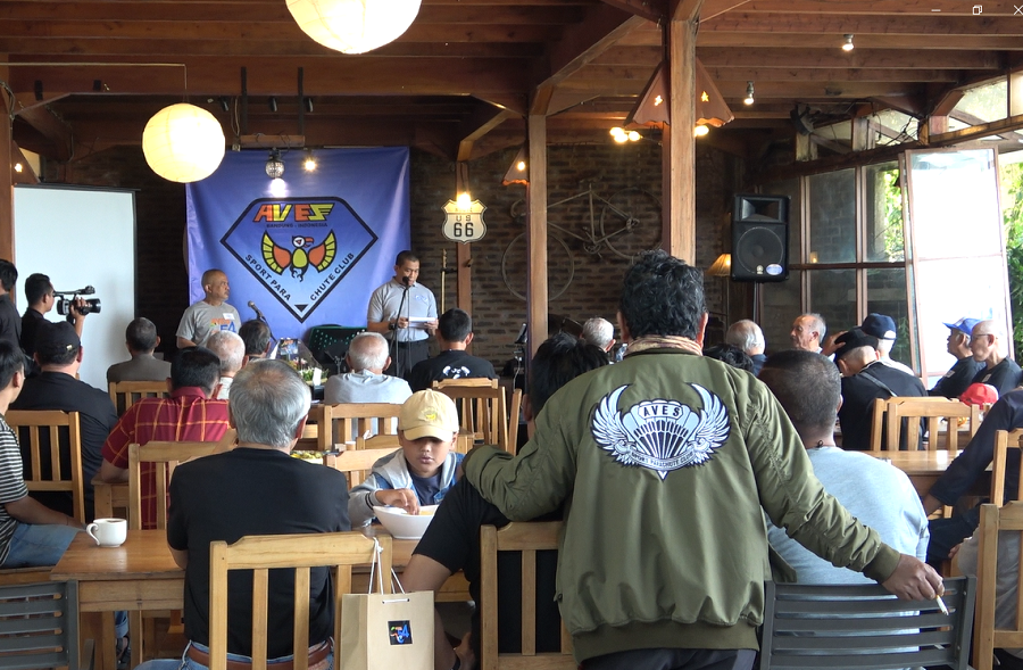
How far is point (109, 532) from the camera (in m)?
2.62
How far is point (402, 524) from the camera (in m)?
2.62
